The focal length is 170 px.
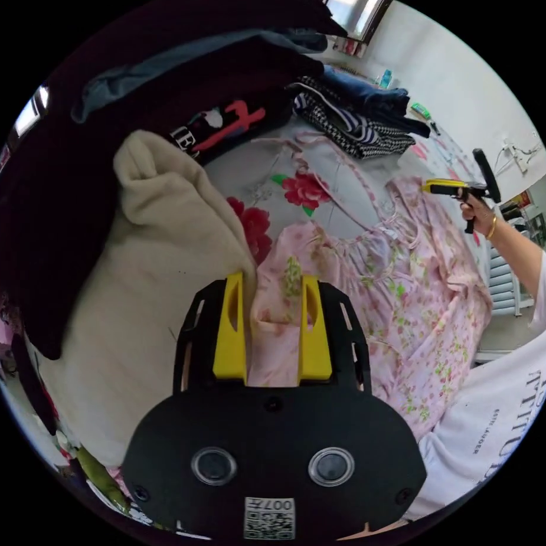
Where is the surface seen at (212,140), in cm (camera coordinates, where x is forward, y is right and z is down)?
(19.4, -9.3, -20.0)

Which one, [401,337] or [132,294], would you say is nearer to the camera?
[132,294]

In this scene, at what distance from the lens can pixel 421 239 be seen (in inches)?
8.70

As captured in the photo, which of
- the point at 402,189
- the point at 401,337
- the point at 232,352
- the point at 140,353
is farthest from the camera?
the point at 402,189

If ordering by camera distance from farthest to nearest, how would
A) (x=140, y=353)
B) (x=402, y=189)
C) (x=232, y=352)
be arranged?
(x=402, y=189)
(x=140, y=353)
(x=232, y=352)

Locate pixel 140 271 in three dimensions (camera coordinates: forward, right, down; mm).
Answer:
(139, -136, -2)

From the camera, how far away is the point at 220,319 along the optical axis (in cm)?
8.2

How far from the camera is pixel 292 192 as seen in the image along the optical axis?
227 millimetres

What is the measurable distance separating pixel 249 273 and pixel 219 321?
7.0 cm

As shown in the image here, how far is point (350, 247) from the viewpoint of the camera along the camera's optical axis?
211mm

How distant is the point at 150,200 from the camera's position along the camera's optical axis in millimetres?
147

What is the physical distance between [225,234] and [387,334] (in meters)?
0.232

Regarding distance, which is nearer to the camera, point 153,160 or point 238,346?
point 238,346

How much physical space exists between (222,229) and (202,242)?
0.023 meters

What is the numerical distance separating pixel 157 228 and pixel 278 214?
14.9 centimetres

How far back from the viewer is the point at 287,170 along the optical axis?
0.784 ft

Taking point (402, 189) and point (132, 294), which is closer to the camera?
point (132, 294)

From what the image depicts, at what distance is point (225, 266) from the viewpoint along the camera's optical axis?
145 millimetres

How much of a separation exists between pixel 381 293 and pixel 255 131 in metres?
0.349

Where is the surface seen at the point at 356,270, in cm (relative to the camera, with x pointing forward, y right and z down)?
(20.2, 11.0, -0.4)

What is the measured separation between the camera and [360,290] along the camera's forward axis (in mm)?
195

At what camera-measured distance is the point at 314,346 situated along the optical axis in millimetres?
71

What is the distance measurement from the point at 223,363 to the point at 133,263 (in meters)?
0.155
